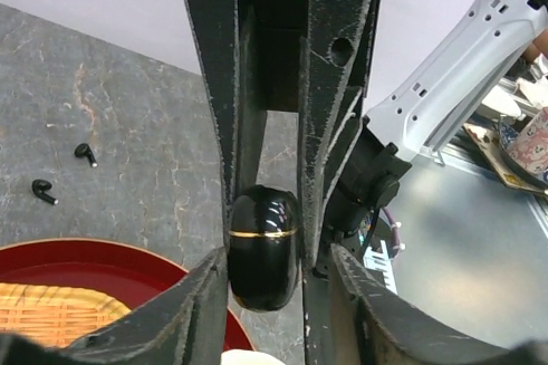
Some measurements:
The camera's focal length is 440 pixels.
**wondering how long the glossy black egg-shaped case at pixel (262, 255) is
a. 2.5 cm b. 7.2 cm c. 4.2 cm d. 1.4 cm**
c. 4.2 cm

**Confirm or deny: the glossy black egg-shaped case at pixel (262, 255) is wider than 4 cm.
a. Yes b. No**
b. No

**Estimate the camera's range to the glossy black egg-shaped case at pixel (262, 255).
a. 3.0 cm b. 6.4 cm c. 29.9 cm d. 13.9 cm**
d. 13.9 cm

